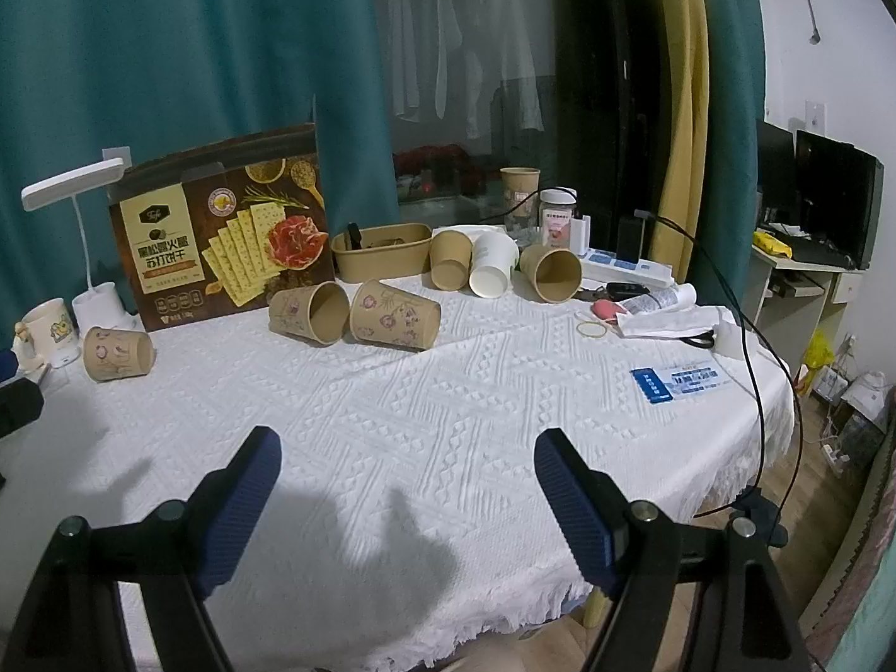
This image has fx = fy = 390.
Of the cracker box at (215,227) and the brown paper cup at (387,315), the narrower object in reality is the brown paper cup.
If the cracker box at (215,227) were picked up and set down at the brown tray at (407,252), it would have traveled across the image to the right.
In this photo, the way the brown paper cup must go, left or right, to reach the cracker box at (215,227) is left.
toward the brown paper cup, the camera-relative depth direction for the brown tray at (407,252): closer
